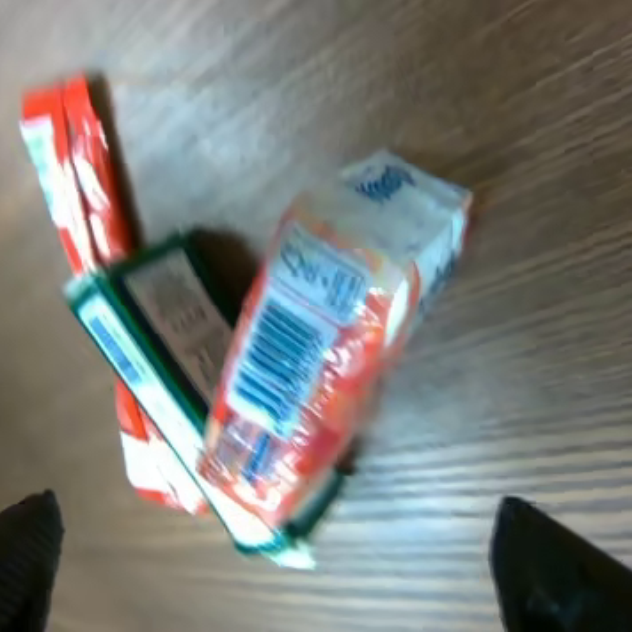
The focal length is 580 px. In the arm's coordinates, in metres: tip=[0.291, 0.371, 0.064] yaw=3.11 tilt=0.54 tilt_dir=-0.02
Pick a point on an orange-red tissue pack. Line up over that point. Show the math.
Orange-red tissue pack: at (316, 339)
Where the gripper would land: (344, 435)
Error right in the image ≈ -0.004 m
Error up in the image ≈ 0.023 m
Image right, in the arm's axes = (cos(yaw), sin(yaw)) = (cos(3.11), sin(3.11)) = (-1.000, 0.032)
Image up, in the arm's axes = (-sin(yaw), cos(yaw)) = (-0.032, -1.000)
Move = error right · image right + error up · image up = -0.004 · (-1.000, 0.032) + 0.023 · (-0.032, -1.000) = (0.003, -0.023) m
New position = tip + move = (0.291, 0.371) + (0.003, -0.023) = (0.294, 0.348) m
Length of the move = √(0.003² + (-0.023)²) = 0.023 m
Lined up to begin with (within 0.02 m)? 0.023 ≥ 0.02, so no
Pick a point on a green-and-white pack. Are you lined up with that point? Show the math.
Green-and-white pack: at (157, 348)
Where the gripper would land: (344, 435)
Error right in the image ≈ -0.062 m
Error up in the image ≈ -0.004 m
Image right, in the arm's axes = (cos(yaw), sin(yaw)) = (cos(3.11), sin(3.11)) = (-1.000, 0.032)
Image up, in the arm's axes = (-sin(yaw), cos(yaw)) = (-0.032, -1.000)
Move = error right · image right + error up · image up = -0.062 · (-1.000, 0.032) + (-0.004) · (-0.032, -1.000) = (0.062, 0.002) m
New position = tip + move = (0.291, 0.371) + (0.062, 0.002) = (0.353, 0.373) m
Length of the move = √(0.062² + 0.002²) = 0.062 m
Lined up (within 0.02 m)? 0.062 ≥ 0.02, so no
